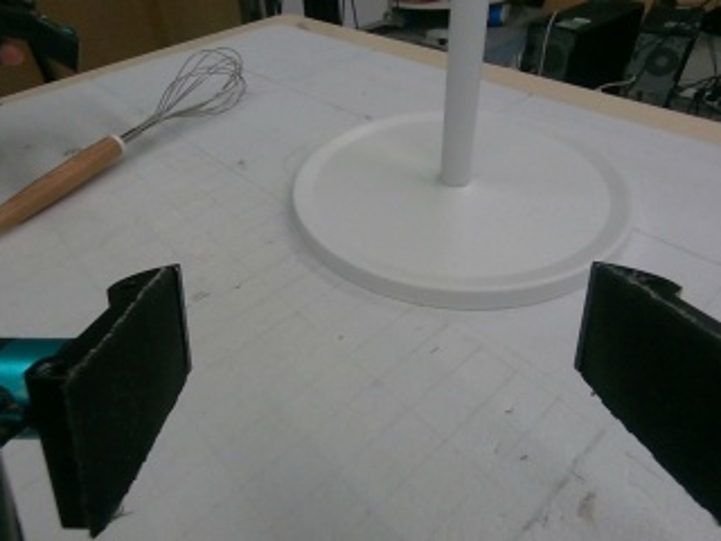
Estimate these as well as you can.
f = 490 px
Query: Estimate how far from the lens point x=634, y=219 is. (in metres) No need to be exact.
Result: Looking through the camera, point x=634, y=219 is about 0.28m away.
Query: which one closer to camera, the whisk at x=48, y=185 or point x=607, y=23?
Result: The nearer to the camera, of the whisk at x=48, y=185 and point x=607, y=23, is the whisk at x=48, y=185.
Query: How far away does point x=670, y=373 sit from the point where this was shot, in metres? No need to be exact.
Result: The camera sees point x=670, y=373 at a depth of 0.08m.
